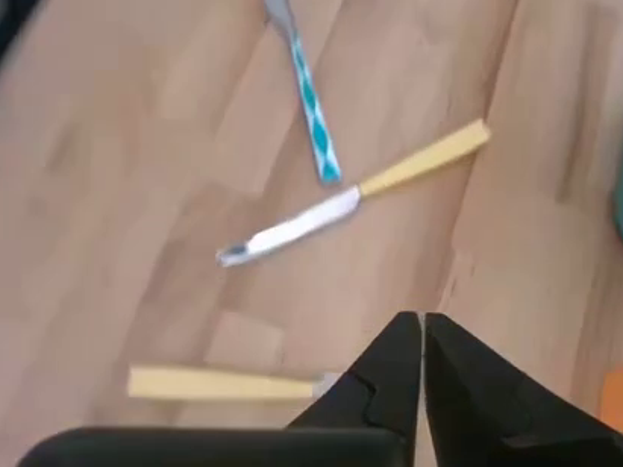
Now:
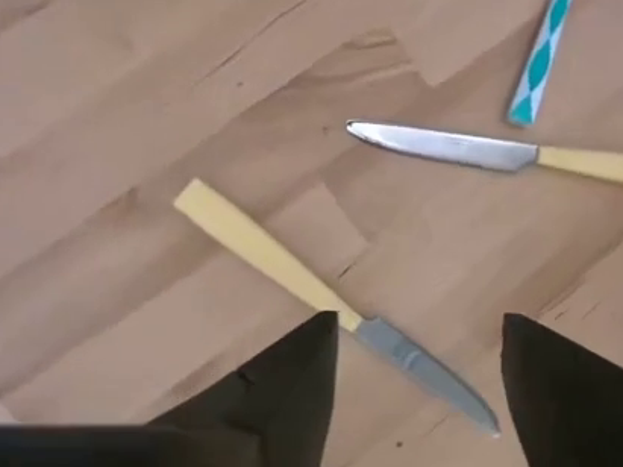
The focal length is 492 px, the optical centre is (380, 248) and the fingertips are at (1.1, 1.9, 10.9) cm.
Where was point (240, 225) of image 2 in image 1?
[187, 377]
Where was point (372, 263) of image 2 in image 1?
[296, 339]
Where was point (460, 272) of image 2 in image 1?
[363, 304]
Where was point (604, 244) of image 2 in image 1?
[449, 218]
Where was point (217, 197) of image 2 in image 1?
[158, 370]
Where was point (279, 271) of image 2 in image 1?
[234, 391]
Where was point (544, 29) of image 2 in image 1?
[308, 112]
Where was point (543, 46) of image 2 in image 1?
[314, 122]
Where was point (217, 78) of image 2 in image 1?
[109, 287]
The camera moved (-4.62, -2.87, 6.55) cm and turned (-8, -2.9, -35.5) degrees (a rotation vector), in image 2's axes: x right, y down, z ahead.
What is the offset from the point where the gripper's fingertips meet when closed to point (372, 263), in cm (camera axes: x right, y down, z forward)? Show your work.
In image 1: (296, 339)
Lens distortion: small
Without the rotation = (296, 339) rotated by (8, 2.9, 35.5) degrees = (304, 216)
Disparity in x = 304 - 372 = -68 px
Pixels from centre = 304 - 380 = -76 px
Depth = (focal length * move right - pixels from centre * move ahead) / disparity = (492 * (-4.62) - (-76) * 6.55) / (-68) = (-2273.04 - (-497.8)) / (-68) = -1775.24 / (-68) = 26.1 cm
Right of the camera = (x - centre x) * depth / focal length = (372 - 380) * 26.1 / 492 = -0.4 cm
Down from the camera = (y - centre y) * depth / focal length = (263 - 248) * 26.1 / 492 = 0.8 cm
Offset = (right, down, depth) - fingertips = (-0.4, 0.8, 26.1) - (1.1, 1.9, 10.9) = (-1.5, -1.1, 15.2) cm
Between the fingers? no
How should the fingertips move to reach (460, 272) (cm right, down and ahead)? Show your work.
In image 1: (363, 304)
Lens distortion: small
Without the rotation = (363, 304) rotated by (8, 2.9, 35.5) degrees = (378, 227)
Disparity in x = 378 - 460 = -82 px
Pixels from centre = 378 - 380 = -2 px
Depth = (focal length * move right - pixels from centre * move ahead) / disparity = (492 * (-4.62) - (-2) * 6.55) / (-82) = (-2273.04 - (-13.1)) / (-82) = -2259.94 / (-82) = 27.6 cm
Right of the camera = (x - centre x) * depth / focal length = (460 - 380) * 27.6 / 492 = 4.5 cm
Down from the camera = (y - centre y) * depth / focal length = (272 - 248) * 27.6 / 492 = 1.3 cm
Offset = (right, down, depth) - fingertips = (4.5, 1.3, 27.6) - (1.1, 1.9, 10.9) = (3.4, -0.6, 16.7) cm
Between the fingers? no
